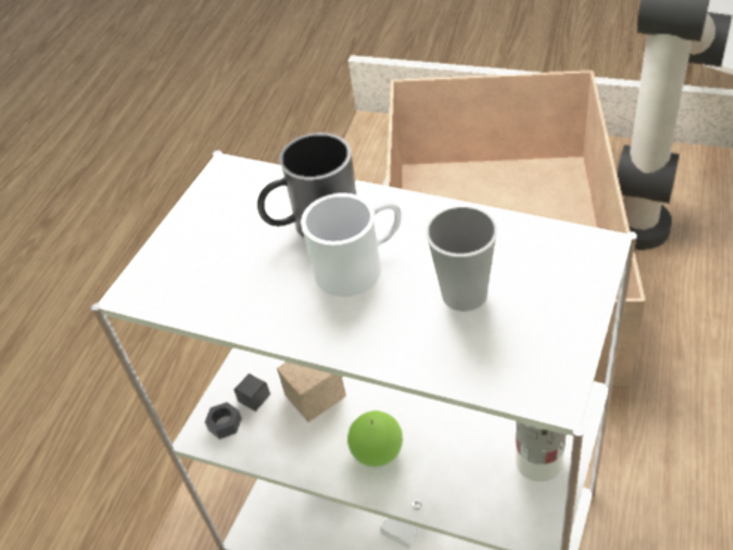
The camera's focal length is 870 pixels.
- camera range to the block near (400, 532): 1.3 metres
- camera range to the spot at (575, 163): 1.8 metres
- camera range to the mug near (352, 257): 0.9 metres
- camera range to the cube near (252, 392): 1.1 metres
